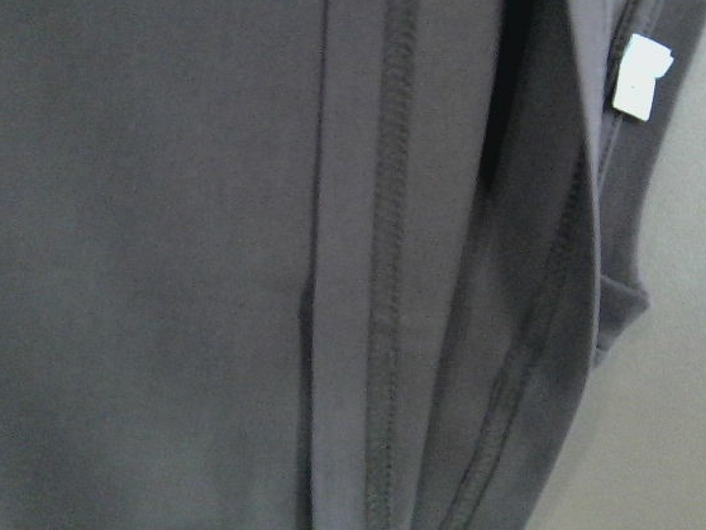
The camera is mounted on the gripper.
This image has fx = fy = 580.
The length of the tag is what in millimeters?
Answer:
Maybe 20 mm.
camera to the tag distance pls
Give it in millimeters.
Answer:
The tag sits about 148 mm away.
